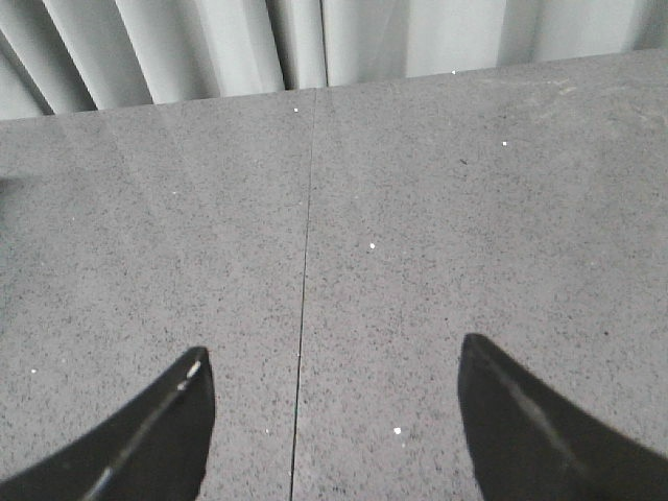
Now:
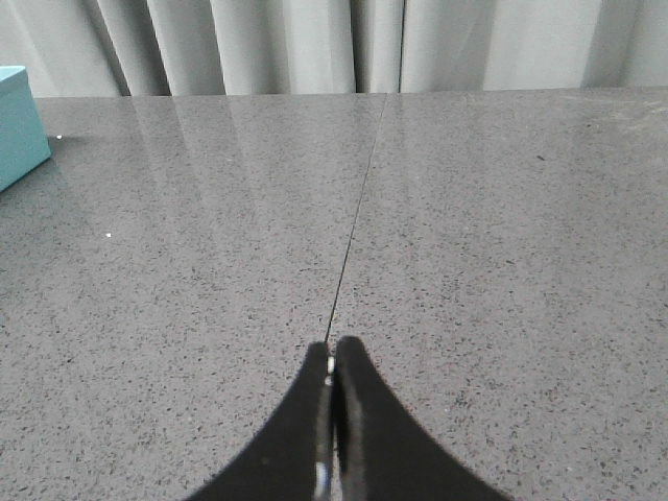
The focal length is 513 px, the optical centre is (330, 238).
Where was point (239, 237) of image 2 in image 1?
[202, 287]
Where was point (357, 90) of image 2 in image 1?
[286, 86]
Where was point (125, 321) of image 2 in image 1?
[116, 397]
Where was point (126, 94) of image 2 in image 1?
[49, 113]
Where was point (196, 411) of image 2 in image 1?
hidden
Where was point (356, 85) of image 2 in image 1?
[284, 80]
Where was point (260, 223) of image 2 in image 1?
[218, 268]
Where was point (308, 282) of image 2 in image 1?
[273, 331]
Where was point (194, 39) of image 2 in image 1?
[110, 48]
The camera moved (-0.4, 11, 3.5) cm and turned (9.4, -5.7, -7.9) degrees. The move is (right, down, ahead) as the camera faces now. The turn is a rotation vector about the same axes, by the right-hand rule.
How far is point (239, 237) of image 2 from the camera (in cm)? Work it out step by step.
Match in image 1: (202, 287)
Lens distortion: small
Corrected for the turn = (202, 287) rotated by (-9.4, 5.7, 7.9) degrees = (241, 357)
Disparity in y = 357 − 237 = 120 px
Pixels from centre = 357 − 238 = 119 px
Depth = (focal length × move down − pixels from centre × move ahead) ÷ disparity = (513 × 11 − 119 × 3.5) ÷ 120 = (5643 − 416.5) ÷ 120 = 5226.5 ÷ 120 = 43.6 cm
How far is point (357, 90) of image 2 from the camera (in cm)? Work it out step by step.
Match in image 1: (286, 86)
Lens distortion: small
Corrected for the turn = (286, 86) rotated by (-9.4, 5.7, 7.9) degrees = (353, 173)
Disparity in y = 173 − 90 = 83 px
Pixels from centre = 173 − 238 = -65 px
Depth = (focal length × move down − pixels from centre × move ahead) ÷ disparity = (513 × 11 − (-65) × 3.5) ÷ 83 = (5643 − (-227.5)) ÷ 83 = 5870.5 ÷ 83 = 70.7 cm
